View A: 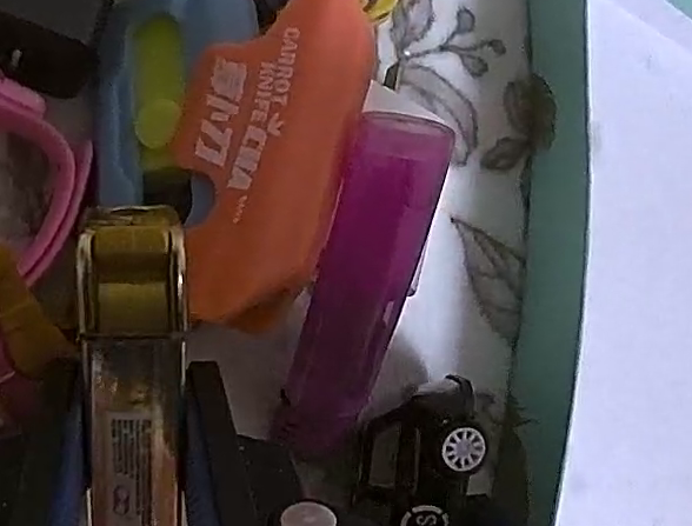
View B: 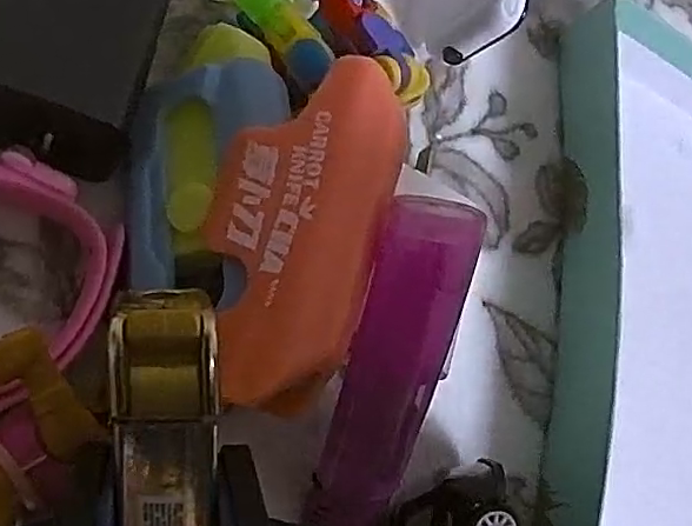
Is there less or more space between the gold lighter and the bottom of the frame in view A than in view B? More
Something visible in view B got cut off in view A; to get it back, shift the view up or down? Up
